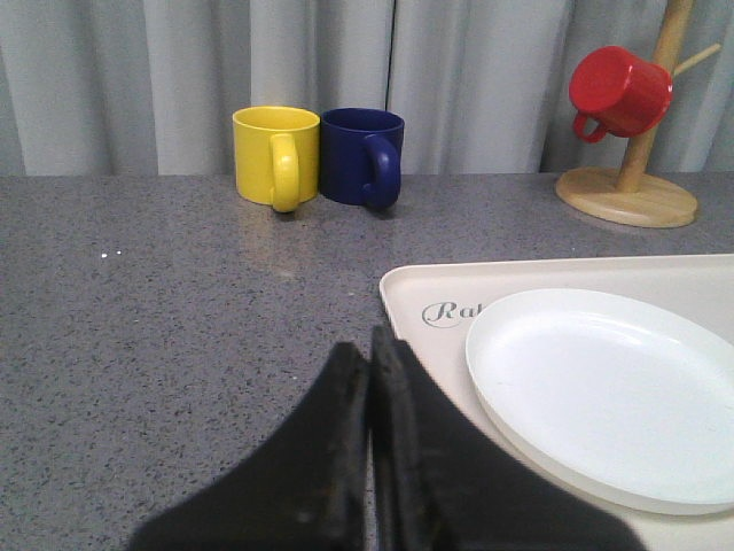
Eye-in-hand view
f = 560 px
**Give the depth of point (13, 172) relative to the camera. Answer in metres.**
about 0.623 metres

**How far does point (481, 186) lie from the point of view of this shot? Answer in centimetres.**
about 65.9 centimetres

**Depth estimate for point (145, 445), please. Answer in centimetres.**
about 30.0 centimetres

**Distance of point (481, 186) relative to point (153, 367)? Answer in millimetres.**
about 432 millimetres

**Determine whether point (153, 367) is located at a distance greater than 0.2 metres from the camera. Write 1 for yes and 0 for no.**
1

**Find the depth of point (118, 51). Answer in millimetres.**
about 603 millimetres

